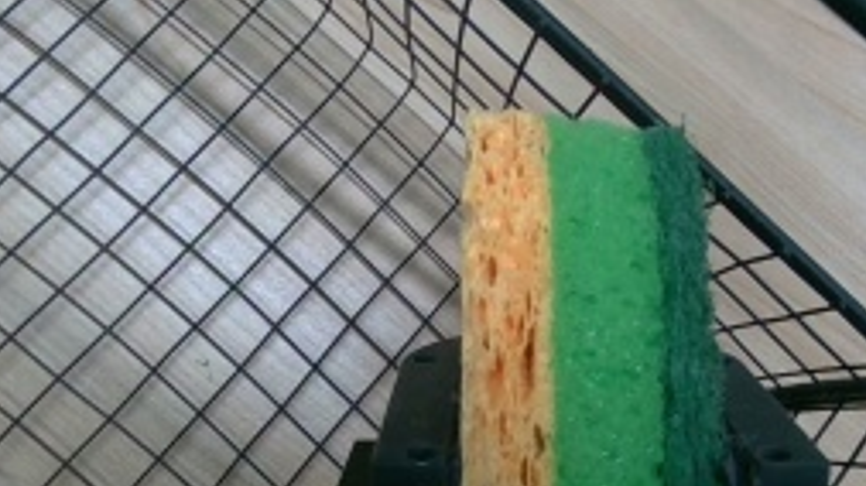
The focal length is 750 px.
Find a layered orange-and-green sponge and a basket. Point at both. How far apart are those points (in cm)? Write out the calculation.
Layered orange-and-green sponge: pixel (590, 357), depth ~ 7.5 cm
Basket: pixel (121, 135), depth ~ 16.9 cm
Difference in the image plane ~ 10.8 cm
Depth difference = 16.9 - 7.5 = 9.4 cm
Straight-line distance = sqrt(difference in the image plane**2 + depth difference**2) = sqrt(10.8**2 + 9.4**2) = 14.3 cm
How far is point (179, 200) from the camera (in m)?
0.17
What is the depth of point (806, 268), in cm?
11.4
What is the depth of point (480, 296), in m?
0.08
